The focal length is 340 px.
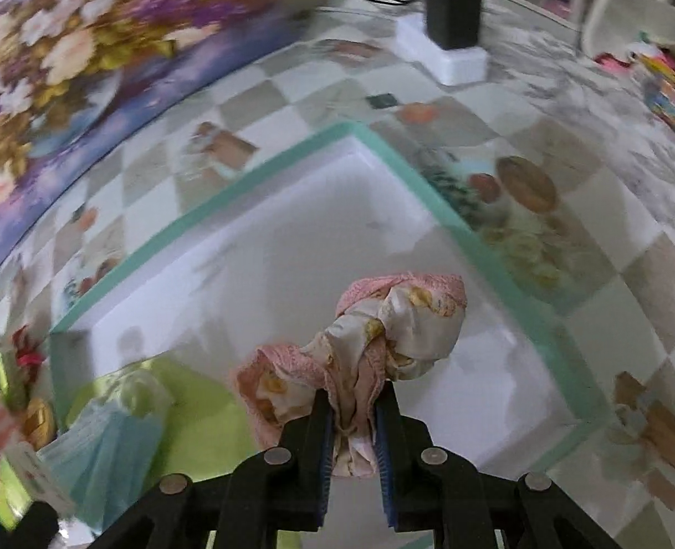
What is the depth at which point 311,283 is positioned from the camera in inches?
7.84

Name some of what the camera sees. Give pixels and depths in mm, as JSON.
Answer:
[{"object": "charger block", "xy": [452, 15], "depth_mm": 207}, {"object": "tray", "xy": [427, 252], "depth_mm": 193}]

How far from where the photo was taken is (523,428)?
0.462 ft

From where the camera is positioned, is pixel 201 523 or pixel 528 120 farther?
pixel 528 120

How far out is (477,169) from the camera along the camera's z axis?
0.216 metres

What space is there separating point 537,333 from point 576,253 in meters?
0.076

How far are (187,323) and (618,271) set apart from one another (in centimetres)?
28.4

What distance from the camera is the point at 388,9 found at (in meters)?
0.343

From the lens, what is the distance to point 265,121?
0.276m

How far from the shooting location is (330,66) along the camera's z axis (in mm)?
296

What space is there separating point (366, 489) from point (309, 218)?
164 millimetres

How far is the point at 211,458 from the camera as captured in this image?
164 millimetres

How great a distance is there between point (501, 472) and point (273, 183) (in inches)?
8.77

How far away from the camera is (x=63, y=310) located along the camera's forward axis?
24.9 centimetres

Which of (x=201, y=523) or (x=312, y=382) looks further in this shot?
(x=312, y=382)

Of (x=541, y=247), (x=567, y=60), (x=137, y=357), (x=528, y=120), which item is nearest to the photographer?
(x=541, y=247)

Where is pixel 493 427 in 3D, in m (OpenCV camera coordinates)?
(0.078, 0.076, 0.145)

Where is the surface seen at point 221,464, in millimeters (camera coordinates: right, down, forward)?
(-66, 105, 162)
